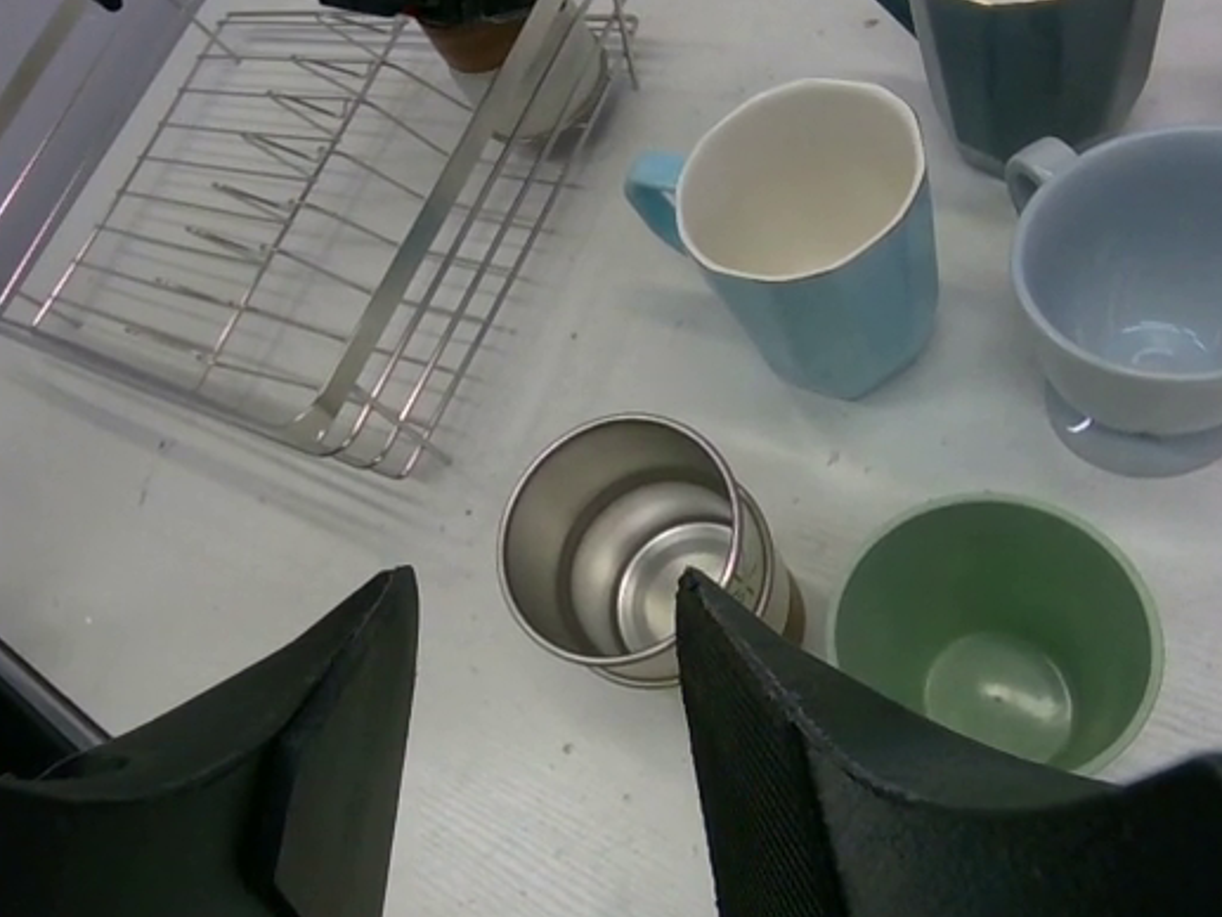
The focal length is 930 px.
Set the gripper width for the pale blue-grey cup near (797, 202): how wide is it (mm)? about 79 mm
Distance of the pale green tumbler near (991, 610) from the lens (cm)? about 29.9 cm
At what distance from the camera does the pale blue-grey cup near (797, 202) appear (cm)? about 33.4 cm
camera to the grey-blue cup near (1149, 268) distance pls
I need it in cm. about 30.2 cm
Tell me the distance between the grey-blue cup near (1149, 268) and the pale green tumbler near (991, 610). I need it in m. about 0.124 m
